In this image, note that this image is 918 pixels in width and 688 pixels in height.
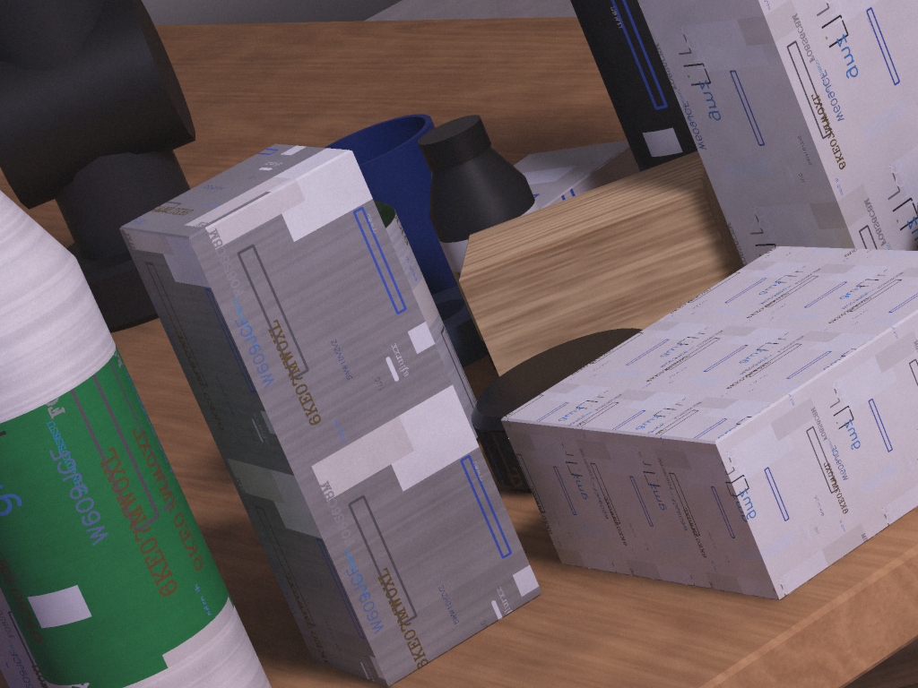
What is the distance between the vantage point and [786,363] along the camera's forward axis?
1.376m

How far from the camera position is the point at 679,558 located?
1389 millimetres

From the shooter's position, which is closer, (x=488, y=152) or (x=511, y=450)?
(x=511, y=450)

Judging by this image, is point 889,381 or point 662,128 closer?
point 889,381

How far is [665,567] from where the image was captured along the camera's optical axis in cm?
140.1

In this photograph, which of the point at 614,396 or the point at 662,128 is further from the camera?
the point at 662,128

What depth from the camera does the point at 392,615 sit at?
141.6 cm

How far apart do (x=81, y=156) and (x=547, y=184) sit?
0.958 feet

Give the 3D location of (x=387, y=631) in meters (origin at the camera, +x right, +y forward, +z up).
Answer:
(-0.026, 1.415, -0.106)

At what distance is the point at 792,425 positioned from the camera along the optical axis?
1.346 m

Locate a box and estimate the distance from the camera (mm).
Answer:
(739,428), 1334 mm

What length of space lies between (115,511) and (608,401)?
18.5 centimetres

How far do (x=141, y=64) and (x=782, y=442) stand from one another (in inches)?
29.87

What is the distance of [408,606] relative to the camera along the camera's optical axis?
1.418 meters

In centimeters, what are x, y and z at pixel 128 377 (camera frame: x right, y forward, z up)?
(-12.1, 141.3, -1.2)

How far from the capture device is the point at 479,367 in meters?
1.741

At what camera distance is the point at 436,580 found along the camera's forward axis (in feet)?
4.668

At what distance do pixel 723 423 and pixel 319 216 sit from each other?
0.547 ft
